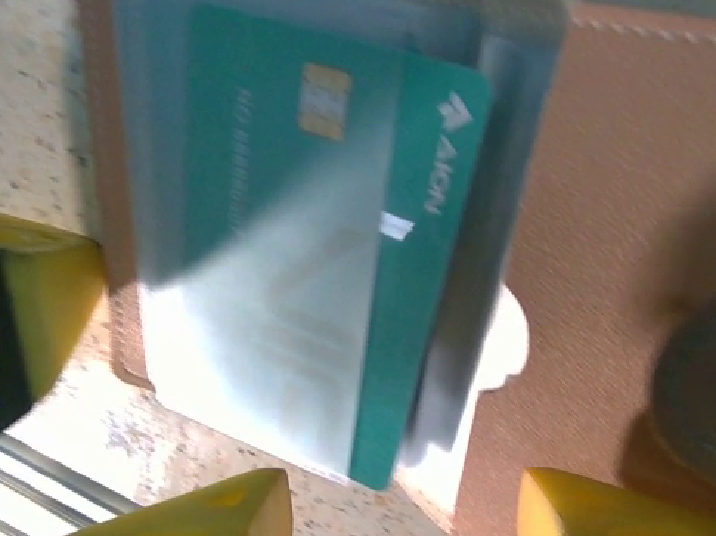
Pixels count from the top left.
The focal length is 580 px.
<question>So how far away from us is the surface at (625, 533) in this picture?</question>
<answer>Around 6.7 centimeters</answer>
<question>Check whether the distance from the camera to the surface at (33, 186) is below 10 centimeters. (Y/N)</question>
<answer>N</answer>
<question>Find which of the surface at (594, 70) and the surface at (321, 297) lies farther from the camera.</question>
<answer>The surface at (321, 297)</answer>
<question>Please tell me the depth of the surface at (126, 45) as seen from the camera.</question>
<answer>Around 11.7 centimeters</answer>
<question>For this image, determine the depth of the surface at (455, 325).</question>
<answer>Around 10.6 centimeters</answer>
<question>What's the depth to the surface at (247, 281)?</question>
<answer>Around 11.5 centimeters</answer>
